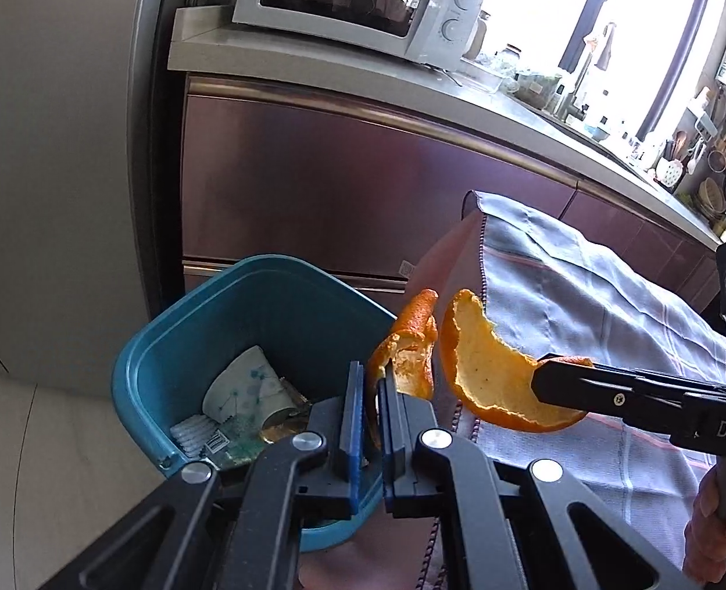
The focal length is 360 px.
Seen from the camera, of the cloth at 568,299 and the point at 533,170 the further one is the point at 533,170.
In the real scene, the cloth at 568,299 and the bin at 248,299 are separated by 0.290 m, point to point.
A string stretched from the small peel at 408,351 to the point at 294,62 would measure 0.424 m.
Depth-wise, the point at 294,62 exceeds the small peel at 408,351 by 0.257 m.
